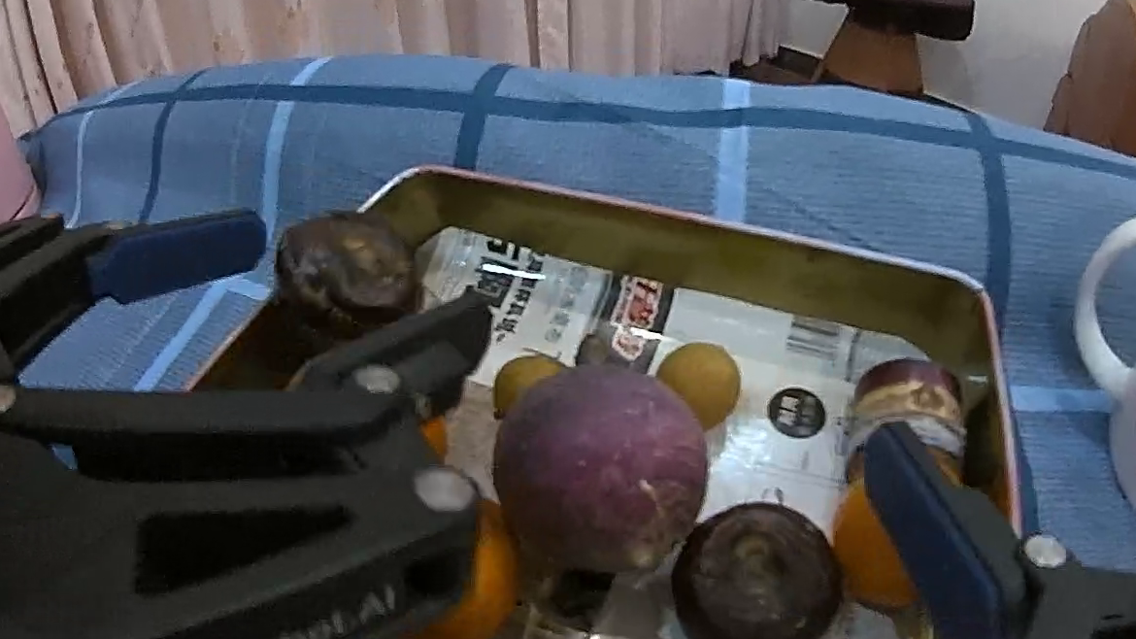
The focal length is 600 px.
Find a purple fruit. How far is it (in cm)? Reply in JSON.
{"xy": [600, 451], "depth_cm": 11.2}
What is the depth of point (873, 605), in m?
0.126
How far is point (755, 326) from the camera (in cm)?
19.6
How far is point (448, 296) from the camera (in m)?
0.207
